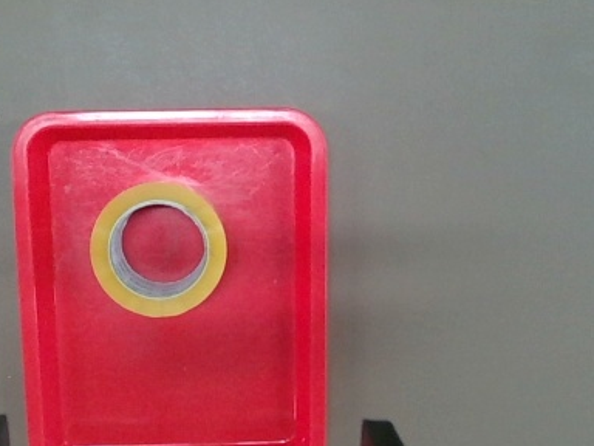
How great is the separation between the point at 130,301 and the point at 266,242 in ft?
0.437

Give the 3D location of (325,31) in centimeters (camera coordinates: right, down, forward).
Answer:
(2.4, -16.7, 52.5)

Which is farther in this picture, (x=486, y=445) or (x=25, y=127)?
(x=486, y=445)

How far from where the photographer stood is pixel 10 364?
20.64 inches

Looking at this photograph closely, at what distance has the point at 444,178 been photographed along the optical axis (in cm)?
55.6

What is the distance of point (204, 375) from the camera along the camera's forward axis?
1.806 feet

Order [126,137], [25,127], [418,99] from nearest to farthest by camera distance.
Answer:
[25,127] → [126,137] → [418,99]

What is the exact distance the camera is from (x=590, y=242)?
58.2cm

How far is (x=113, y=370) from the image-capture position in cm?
53.8

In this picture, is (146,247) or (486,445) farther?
(486,445)

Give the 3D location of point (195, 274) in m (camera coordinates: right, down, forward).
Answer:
(-0.087, 0.044, 0.504)

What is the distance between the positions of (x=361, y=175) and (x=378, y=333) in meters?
0.147

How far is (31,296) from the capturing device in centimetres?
49.1

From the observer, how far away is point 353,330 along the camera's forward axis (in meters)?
0.563

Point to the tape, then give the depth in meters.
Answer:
(160,248), 0.530 meters

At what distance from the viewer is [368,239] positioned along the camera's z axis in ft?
1.816

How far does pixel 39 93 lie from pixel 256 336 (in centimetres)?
29.1

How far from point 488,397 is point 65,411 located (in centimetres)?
39.6
